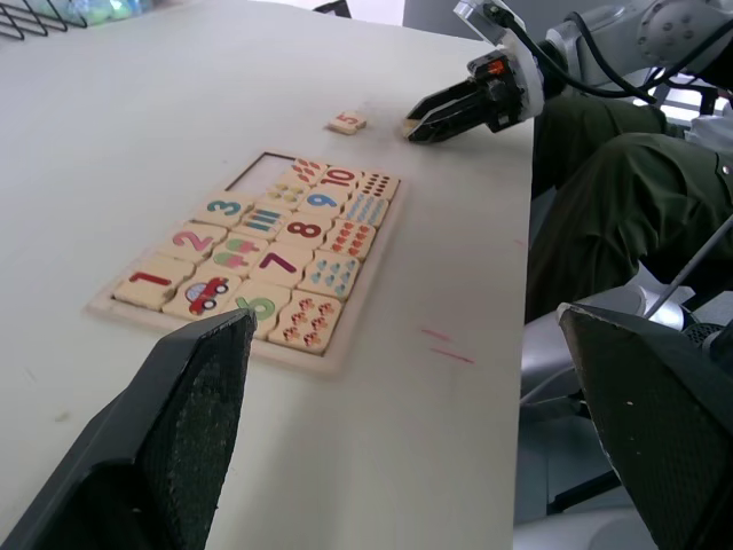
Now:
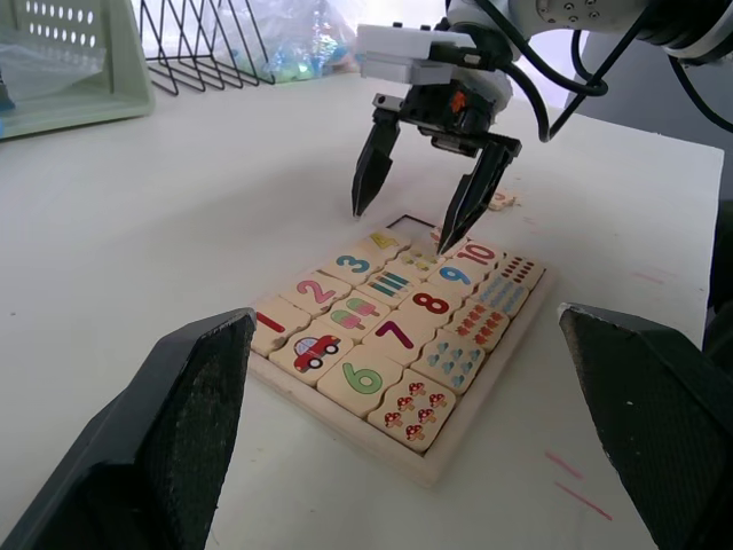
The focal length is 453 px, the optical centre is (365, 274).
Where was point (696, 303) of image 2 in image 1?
[522, 186]
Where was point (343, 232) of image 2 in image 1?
[206, 179]
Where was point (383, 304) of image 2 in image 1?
[260, 239]
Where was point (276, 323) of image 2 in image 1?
[161, 278]
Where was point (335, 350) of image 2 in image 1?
[225, 289]
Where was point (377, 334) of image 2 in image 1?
[261, 266]
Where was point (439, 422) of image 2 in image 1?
[330, 326]
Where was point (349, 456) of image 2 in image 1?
[260, 372]
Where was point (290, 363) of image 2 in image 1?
[185, 310]
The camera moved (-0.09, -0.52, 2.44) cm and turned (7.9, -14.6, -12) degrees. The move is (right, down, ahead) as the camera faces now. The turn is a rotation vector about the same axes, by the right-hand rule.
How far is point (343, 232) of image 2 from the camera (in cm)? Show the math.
In image 1: (206, 179)
Lens distortion: small
With the camera's turn undone = (206, 179) rotated by (-7.9, 14.6, 12) degrees = (344, 229)
Disparity in y = 229 - 232 = -3 px, too small to triangulate
Estimated depth ~ 32.2 cm
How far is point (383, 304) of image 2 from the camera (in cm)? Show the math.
In image 1: (260, 239)
Lens distortion: small
With the camera's turn undone = (260, 239) rotated by (-7.9, 14.6, 12) degrees = (380, 293)
Disparity in y = 293 - 304 = -11 px
Pixels from centre = 293 - 274 = 19 px
Depth = (focal length * move down - pixels from centre * move ahead) / disparity = (453 * (-0.52) - 19 * 2.44) / (-11) = (-235.56 - 46.36) / (-11) = -281.92 / (-11) = 25.6 cm
